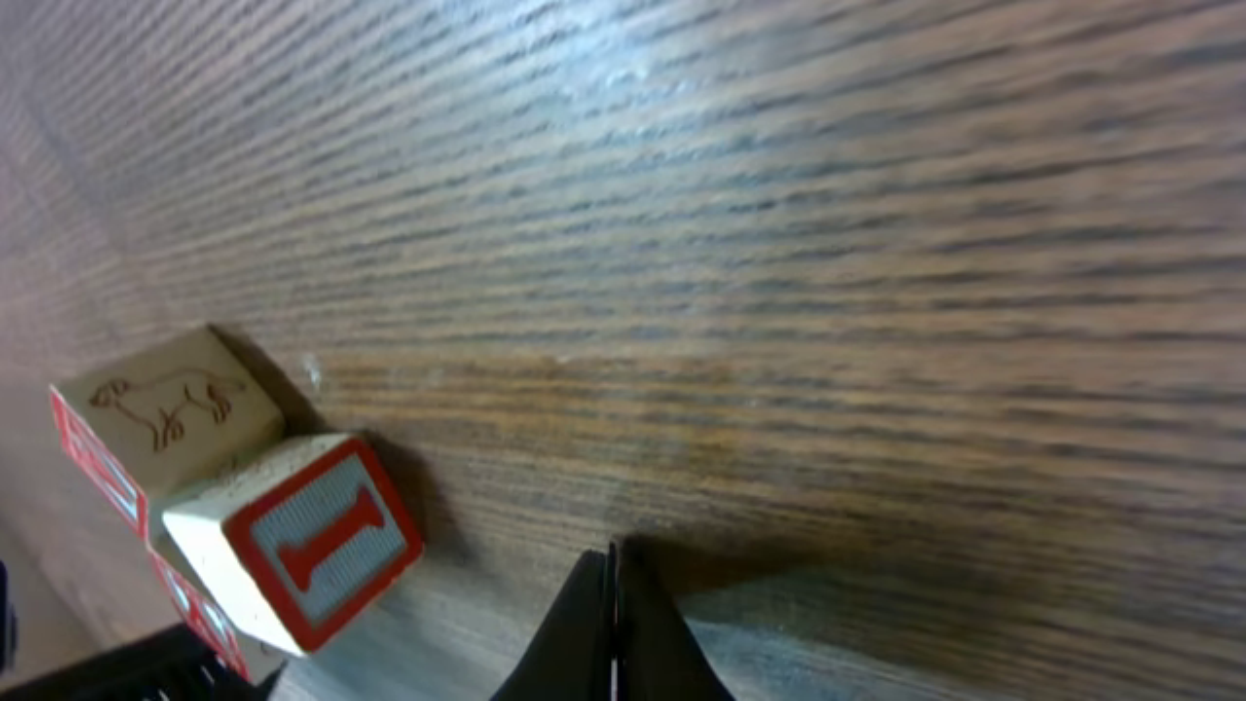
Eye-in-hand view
Could you tell me whether the cube located at (x=296, y=536) would fit into a gap 8.7 cm wide? (yes/no)
Yes.

Please report the distance between the lens and the cube located at (x=296, y=536). Use a full sentence.
The camera sees the cube located at (x=296, y=536) at a depth of 10.9 cm.

